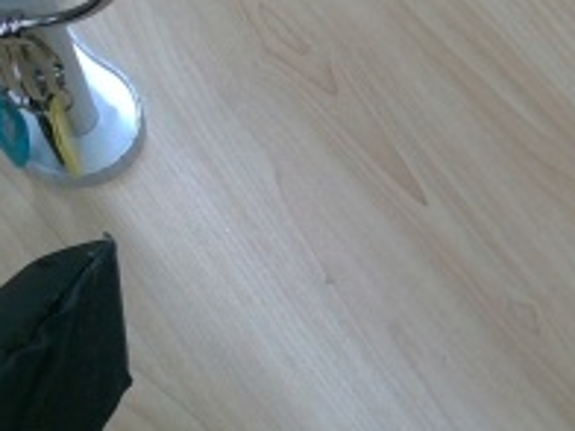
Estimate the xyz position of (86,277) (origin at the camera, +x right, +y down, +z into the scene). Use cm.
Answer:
(-2.6, 0.8, 8.4)

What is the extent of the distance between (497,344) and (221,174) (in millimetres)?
153

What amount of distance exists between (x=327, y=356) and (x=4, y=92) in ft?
0.55

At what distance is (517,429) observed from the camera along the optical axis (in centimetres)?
28.8

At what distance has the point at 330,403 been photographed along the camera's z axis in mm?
281

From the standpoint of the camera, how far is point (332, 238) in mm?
300

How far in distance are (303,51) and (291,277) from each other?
11.5cm

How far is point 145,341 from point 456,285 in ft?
0.48

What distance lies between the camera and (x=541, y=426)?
0.29 m

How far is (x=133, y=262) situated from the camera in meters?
0.28

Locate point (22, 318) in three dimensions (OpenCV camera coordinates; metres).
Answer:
(-0.029, 0.011, 0.073)

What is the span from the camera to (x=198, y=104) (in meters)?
0.31

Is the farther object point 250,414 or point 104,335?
point 250,414

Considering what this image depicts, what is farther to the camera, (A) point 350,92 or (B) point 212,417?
(A) point 350,92

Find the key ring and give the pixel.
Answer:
[27,42]

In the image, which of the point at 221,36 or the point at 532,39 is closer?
the point at 221,36

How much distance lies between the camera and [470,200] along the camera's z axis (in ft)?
1.03

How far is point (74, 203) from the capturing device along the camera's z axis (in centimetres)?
28.8
